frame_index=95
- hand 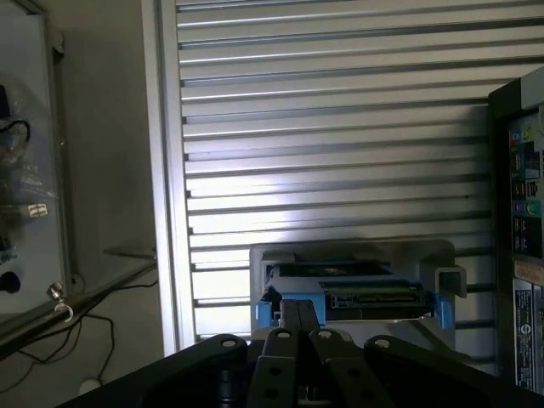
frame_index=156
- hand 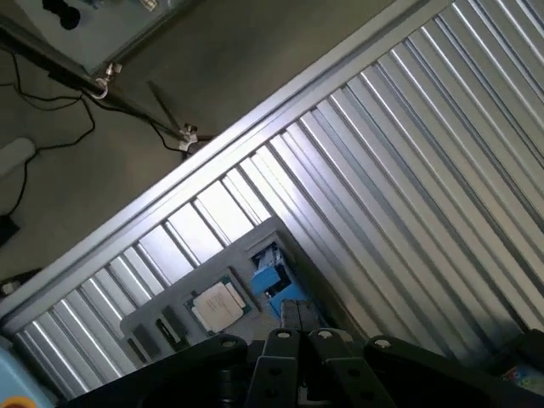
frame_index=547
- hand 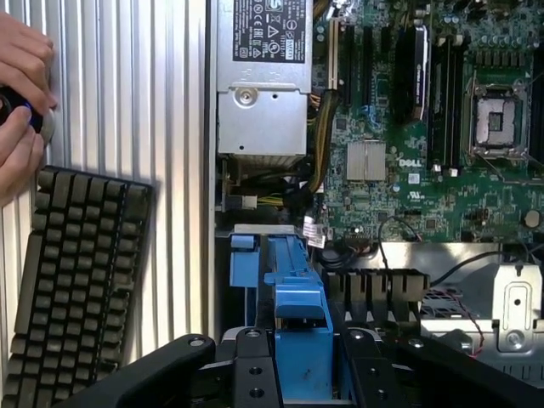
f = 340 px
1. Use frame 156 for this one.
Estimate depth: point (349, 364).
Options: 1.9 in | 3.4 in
3.4 in
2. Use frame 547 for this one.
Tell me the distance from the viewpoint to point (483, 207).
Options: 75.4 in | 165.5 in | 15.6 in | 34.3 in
15.6 in
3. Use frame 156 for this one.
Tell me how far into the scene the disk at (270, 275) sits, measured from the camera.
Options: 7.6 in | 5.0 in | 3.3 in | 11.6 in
7.6 in
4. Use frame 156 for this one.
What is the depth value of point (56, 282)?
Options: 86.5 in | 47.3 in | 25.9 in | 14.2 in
14.2 in
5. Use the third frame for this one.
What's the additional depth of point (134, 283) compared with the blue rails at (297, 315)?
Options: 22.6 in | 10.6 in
10.6 in
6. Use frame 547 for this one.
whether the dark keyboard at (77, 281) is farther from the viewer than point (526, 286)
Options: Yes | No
Yes
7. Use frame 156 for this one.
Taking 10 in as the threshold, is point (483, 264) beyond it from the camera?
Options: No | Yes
Yes
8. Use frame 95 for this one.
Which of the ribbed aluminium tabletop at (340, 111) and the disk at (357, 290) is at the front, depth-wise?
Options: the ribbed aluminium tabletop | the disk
the disk
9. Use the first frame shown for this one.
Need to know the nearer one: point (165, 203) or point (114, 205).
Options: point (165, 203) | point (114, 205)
point (165, 203)
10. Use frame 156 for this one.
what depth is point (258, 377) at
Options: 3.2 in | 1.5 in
3.2 in
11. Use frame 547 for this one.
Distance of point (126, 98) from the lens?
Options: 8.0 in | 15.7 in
15.7 in
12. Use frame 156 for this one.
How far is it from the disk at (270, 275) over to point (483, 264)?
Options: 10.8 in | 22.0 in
10.8 in
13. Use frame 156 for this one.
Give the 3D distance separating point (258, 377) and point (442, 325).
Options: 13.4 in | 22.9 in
13.4 in
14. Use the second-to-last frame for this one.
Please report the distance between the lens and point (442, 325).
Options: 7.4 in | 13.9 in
13.9 in
